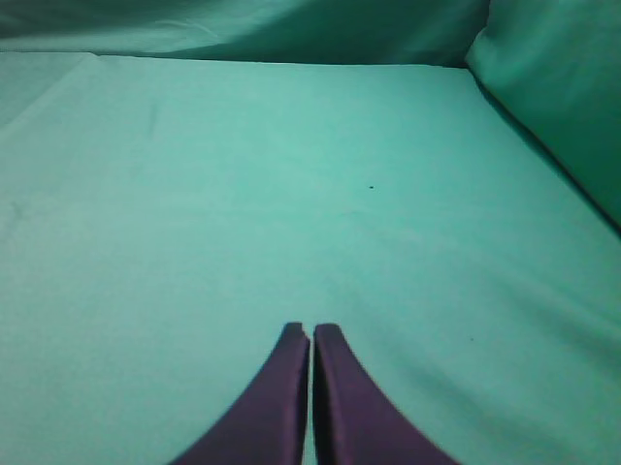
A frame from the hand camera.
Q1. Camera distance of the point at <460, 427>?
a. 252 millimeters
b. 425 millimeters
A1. a.

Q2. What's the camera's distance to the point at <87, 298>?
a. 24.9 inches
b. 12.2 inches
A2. b.

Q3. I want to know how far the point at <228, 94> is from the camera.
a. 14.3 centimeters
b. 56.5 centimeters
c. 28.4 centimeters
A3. b.

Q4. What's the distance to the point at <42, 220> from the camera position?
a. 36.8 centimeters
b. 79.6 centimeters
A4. a.

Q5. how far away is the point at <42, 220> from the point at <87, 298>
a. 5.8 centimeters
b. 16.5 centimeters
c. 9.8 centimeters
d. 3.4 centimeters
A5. c.

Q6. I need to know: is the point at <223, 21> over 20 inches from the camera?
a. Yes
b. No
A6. a.

